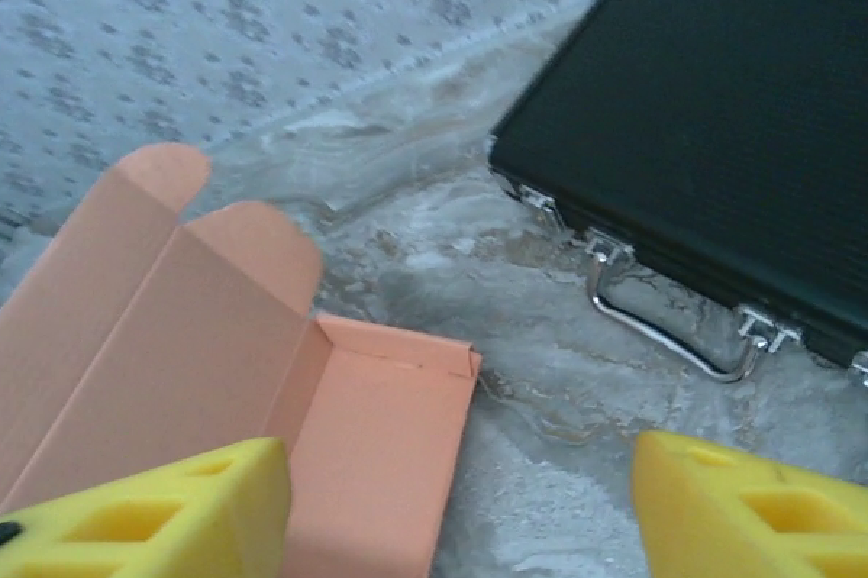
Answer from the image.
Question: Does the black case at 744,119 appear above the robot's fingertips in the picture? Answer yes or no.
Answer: Yes.

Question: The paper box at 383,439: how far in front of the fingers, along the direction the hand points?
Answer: Projected onto the approach axis, the distance from the fingertips to the paper box at 383,439 comes to 19.7 cm.

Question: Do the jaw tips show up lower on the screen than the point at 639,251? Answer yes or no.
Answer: Yes.

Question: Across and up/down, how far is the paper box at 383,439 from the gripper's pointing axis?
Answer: To center the paper box at 383,439 on the tool axis, the gripper moves 4.5 cm left and 18.4 cm down.

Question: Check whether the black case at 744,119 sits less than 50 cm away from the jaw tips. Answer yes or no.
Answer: Yes

